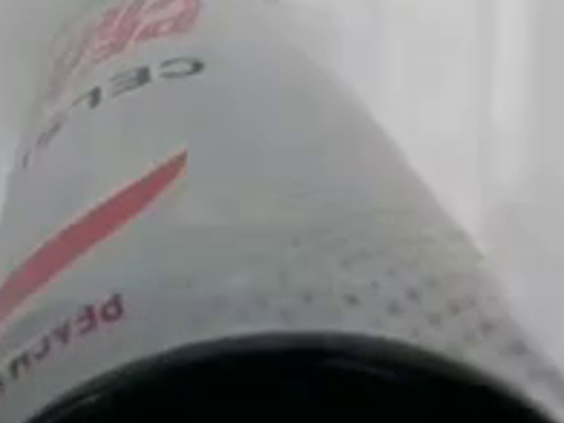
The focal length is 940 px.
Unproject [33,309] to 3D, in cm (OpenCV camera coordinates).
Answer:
(-2.2, 0.9, 8.1)

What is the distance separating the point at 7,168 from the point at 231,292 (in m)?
0.177

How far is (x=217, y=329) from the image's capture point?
2.77 inches

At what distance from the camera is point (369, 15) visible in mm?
242

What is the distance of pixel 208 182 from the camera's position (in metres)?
0.093

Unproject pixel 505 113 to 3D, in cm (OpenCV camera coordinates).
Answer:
(5.6, -2.5, 25.4)

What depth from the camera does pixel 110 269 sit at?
0.081 metres

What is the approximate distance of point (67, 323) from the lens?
0.249 feet

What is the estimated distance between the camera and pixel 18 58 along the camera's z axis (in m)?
0.231

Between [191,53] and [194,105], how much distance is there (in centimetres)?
2.4

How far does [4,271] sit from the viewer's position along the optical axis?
0.309 feet

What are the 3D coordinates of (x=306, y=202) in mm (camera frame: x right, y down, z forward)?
(2, -1, 90)

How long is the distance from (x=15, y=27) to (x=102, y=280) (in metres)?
0.167

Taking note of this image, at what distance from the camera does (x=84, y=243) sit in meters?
0.087

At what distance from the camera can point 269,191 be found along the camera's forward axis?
92 mm
